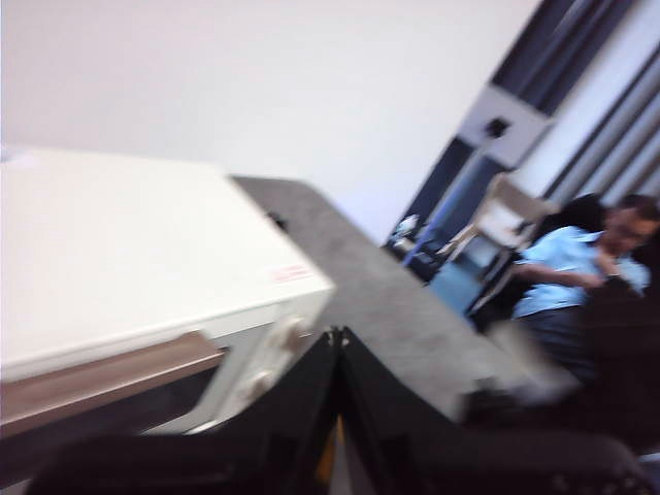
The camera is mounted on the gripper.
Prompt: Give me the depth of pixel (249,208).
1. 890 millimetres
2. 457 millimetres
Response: 2.

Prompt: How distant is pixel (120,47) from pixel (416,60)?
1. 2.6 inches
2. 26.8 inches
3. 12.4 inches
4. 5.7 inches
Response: 2.

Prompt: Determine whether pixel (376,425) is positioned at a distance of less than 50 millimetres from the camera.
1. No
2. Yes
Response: 1.

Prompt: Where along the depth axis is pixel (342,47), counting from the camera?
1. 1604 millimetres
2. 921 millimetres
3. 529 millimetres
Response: 2.

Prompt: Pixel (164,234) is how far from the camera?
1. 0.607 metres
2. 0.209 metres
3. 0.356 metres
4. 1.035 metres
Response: 3.

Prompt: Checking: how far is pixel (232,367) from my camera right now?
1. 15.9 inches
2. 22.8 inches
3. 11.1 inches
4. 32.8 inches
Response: 1.

